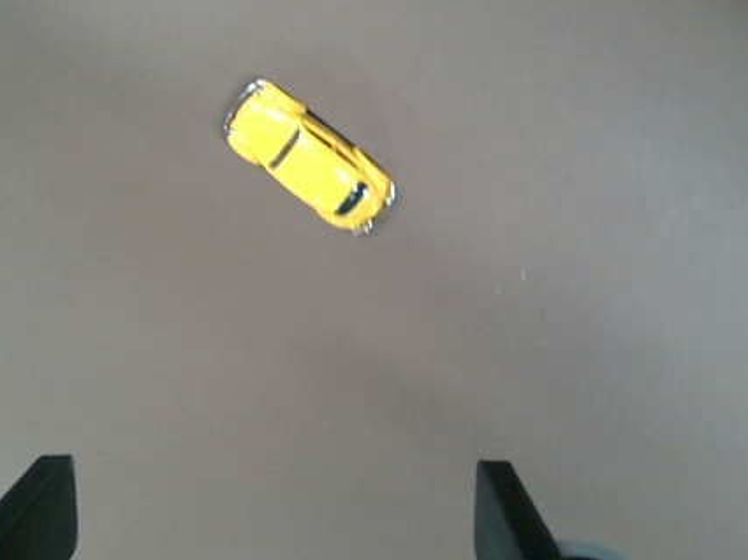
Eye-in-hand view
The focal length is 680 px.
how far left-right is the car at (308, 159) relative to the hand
right: 0.1 in
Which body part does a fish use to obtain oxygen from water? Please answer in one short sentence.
A fish uses its gills to obtain oxygen from water.
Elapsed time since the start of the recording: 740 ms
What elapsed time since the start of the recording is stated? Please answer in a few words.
740 milliseconds
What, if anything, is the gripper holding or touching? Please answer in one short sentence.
The gripper does not appear to be holding or touching anything.
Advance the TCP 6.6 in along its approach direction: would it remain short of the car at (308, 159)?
yep
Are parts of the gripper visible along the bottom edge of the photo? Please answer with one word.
Yes
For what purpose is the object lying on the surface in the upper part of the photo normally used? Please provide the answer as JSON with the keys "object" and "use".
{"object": "toy car", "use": "play or display"}
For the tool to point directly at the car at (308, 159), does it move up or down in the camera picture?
up
